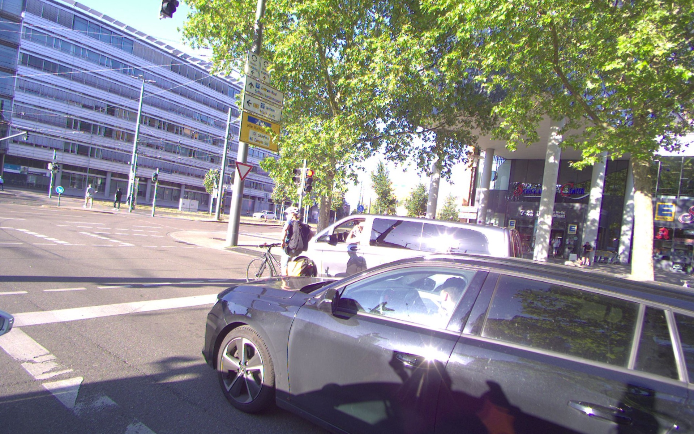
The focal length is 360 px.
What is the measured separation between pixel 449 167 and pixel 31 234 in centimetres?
1821

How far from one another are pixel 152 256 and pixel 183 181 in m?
59.7

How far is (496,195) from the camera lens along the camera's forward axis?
3888cm

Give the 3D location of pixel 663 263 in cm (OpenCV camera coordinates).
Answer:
(2737, 306, 3101)

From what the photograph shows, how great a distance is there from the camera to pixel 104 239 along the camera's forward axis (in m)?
12.0

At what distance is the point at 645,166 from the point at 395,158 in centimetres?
1007

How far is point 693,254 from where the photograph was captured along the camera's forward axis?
1179 inches

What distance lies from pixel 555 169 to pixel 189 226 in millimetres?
23891

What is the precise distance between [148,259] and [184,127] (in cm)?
6118

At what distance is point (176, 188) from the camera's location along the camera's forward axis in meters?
64.0

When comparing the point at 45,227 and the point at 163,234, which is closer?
the point at 45,227

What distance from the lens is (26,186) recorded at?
160 ft

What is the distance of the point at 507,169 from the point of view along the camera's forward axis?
130 feet

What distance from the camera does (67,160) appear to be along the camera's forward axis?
50107mm

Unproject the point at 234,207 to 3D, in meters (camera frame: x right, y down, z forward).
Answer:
(-23.97, -3.93, 74.60)

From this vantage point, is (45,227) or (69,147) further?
(69,147)

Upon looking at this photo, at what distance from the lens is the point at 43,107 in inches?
1878

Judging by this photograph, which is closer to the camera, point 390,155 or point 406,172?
point 406,172

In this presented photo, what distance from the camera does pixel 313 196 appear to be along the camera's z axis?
51.4ft

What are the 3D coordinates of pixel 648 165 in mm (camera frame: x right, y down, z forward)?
(9669, -1894, 11484)

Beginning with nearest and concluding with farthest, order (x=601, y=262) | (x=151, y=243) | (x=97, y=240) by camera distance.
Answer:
(x=97, y=240) < (x=151, y=243) < (x=601, y=262)

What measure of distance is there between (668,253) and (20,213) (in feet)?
151

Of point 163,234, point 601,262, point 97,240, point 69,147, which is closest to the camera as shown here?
point 97,240
